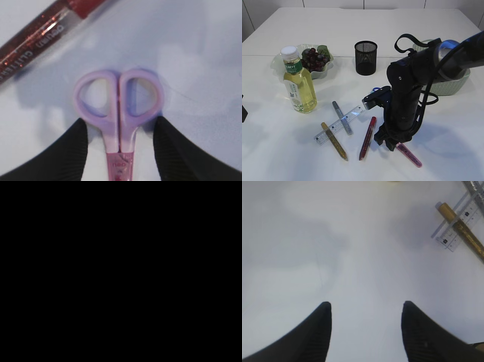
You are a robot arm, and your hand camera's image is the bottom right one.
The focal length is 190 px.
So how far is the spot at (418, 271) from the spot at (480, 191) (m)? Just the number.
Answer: 0.144
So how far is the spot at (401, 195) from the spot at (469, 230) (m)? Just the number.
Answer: 0.112
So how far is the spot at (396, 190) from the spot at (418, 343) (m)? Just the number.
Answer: 0.235
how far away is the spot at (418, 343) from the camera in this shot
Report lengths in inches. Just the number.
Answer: 3.6
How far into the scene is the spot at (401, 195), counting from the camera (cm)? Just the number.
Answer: 27.3
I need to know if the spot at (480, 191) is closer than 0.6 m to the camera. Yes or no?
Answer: yes
